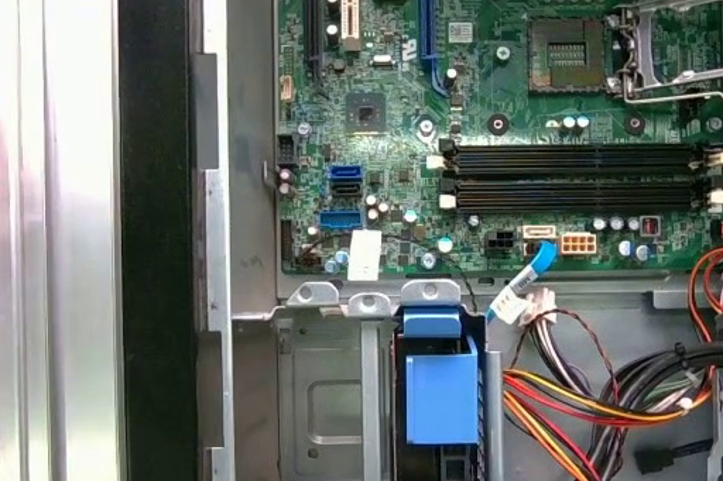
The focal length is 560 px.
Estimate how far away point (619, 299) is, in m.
0.32
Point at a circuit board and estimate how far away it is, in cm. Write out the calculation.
Location: (369, 109)
Edge pixels: (280, 119), (722, 119)
Apparent size = 722 − 280 = 442 px
Physical size ≈ 24.1 cm
Distance = focal length × physical size / apparent size = 560 × 24.1 / 442 = 30.5 cm
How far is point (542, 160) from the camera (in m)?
0.30
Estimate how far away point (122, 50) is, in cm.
14.6
